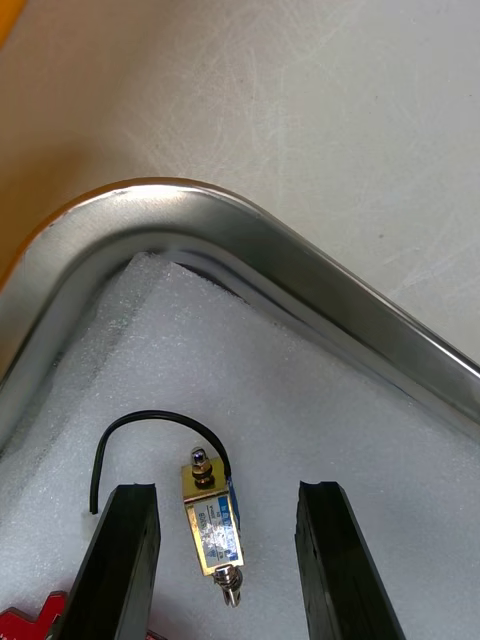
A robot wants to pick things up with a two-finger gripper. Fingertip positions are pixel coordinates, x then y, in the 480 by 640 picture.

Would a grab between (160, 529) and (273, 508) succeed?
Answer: Yes

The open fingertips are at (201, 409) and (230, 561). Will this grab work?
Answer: No

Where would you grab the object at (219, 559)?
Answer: [[164, 541], [274, 519]]

